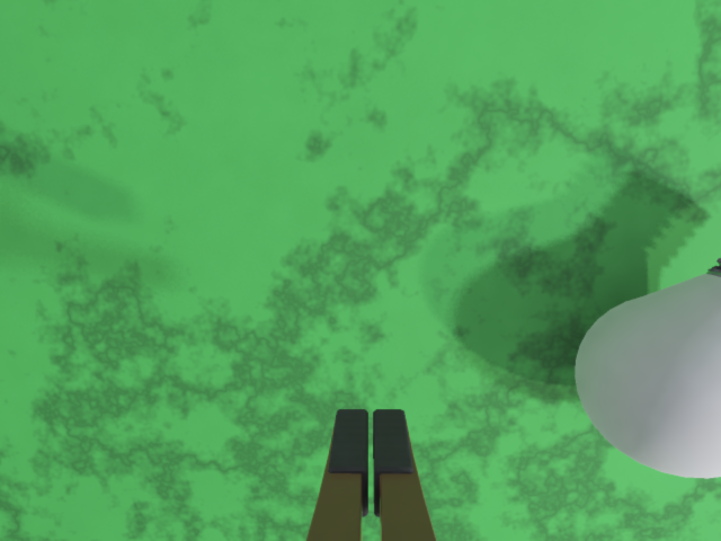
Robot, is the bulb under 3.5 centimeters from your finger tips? no
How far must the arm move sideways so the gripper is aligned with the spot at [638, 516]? right: 11.2 centimeters
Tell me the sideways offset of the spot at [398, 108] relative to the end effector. right: 0.9 centimeters
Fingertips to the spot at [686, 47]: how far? 15.7 centimeters
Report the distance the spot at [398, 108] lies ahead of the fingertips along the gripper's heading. 7.0 centimeters
